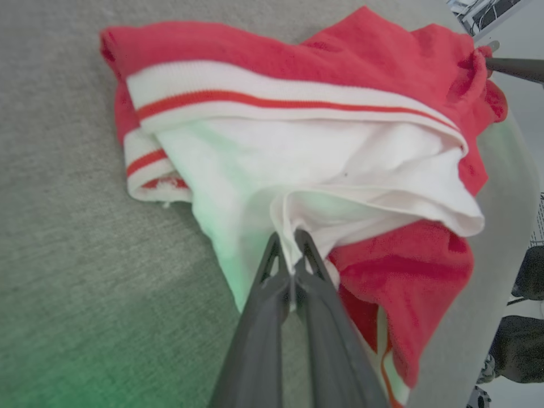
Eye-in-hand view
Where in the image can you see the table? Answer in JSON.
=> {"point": [16, 226]}
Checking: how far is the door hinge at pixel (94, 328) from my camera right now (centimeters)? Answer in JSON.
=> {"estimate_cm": null}
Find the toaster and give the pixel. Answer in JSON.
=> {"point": null}
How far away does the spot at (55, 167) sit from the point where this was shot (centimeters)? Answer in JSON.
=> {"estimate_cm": 9.9}
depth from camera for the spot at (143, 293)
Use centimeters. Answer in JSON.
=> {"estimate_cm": 10.0}
